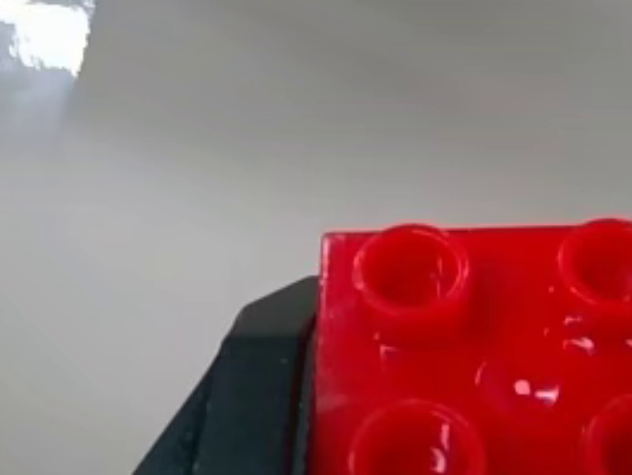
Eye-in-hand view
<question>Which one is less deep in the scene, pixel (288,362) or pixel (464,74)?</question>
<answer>pixel (288,362)</answer>
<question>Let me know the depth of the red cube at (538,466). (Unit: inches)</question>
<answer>2.6 inches</answer>
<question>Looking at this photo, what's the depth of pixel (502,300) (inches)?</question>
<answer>2.9 inches</answer>
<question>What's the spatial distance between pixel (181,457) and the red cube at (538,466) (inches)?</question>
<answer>1.0 inches</answer>
